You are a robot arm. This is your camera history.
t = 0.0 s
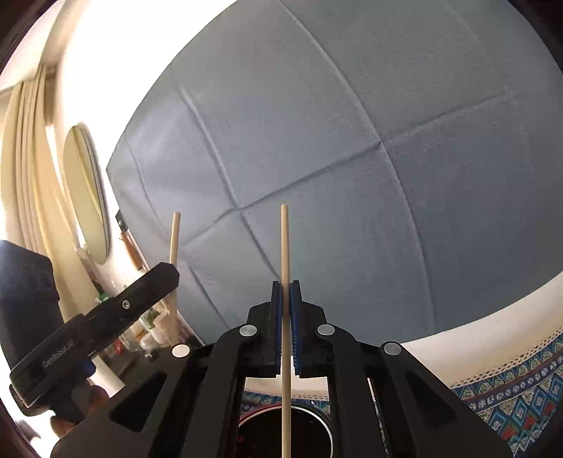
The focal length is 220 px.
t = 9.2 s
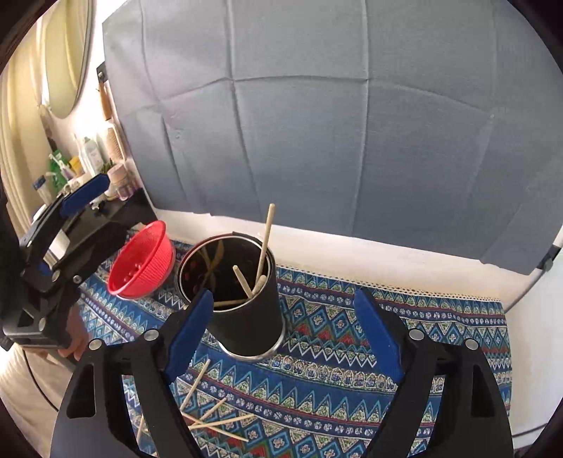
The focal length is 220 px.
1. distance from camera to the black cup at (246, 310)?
184 mm
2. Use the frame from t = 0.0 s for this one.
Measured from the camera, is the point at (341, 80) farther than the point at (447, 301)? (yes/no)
no
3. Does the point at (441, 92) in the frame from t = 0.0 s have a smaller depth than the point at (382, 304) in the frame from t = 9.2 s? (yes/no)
yes
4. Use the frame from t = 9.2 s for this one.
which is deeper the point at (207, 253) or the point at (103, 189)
the point at (207, 253)
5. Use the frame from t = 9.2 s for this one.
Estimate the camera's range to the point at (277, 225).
485 mm
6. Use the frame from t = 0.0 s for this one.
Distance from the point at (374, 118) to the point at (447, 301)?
261 mm
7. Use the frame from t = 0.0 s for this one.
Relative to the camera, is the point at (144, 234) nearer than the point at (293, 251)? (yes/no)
no
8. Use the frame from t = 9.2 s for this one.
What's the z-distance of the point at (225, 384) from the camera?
256 mm
